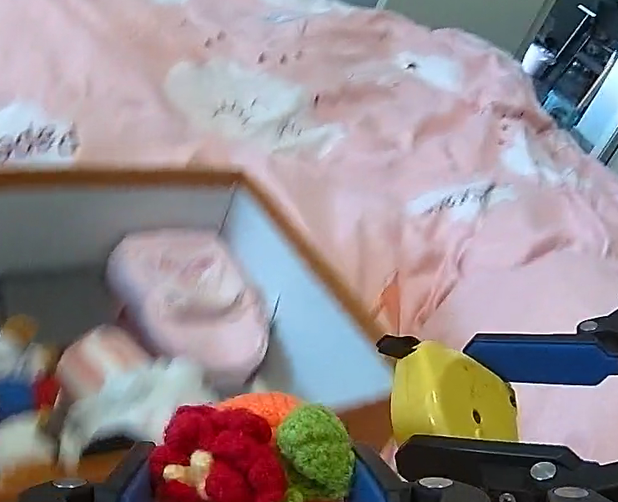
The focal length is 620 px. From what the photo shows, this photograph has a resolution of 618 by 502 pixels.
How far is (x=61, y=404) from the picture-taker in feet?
0.912

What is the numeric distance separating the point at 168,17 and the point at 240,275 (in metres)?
0.397

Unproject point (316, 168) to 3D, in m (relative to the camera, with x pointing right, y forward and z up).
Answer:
(0.008, 0.620, 0.085)

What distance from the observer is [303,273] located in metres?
0.390

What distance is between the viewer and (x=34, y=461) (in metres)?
0.238

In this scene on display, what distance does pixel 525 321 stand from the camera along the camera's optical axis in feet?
1.413

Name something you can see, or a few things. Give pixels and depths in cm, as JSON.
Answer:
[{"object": "open orange cardboard box", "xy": [23, 183], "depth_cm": 32.1}]

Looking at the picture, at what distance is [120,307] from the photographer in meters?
0.379

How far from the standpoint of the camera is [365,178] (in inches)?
25.53

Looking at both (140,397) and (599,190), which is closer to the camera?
(140,397)

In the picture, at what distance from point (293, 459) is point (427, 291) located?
435 millimetres

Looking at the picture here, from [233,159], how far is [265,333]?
21.2 cm

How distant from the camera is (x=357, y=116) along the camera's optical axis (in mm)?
756

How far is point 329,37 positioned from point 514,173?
34.7 cm

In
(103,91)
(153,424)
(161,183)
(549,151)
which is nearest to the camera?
(153,424)

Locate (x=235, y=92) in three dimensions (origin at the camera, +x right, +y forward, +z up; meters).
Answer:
(-0.079, 0.657, 0.177)

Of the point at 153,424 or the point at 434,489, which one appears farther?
the point at 153,424

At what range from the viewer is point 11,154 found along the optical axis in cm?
42.7
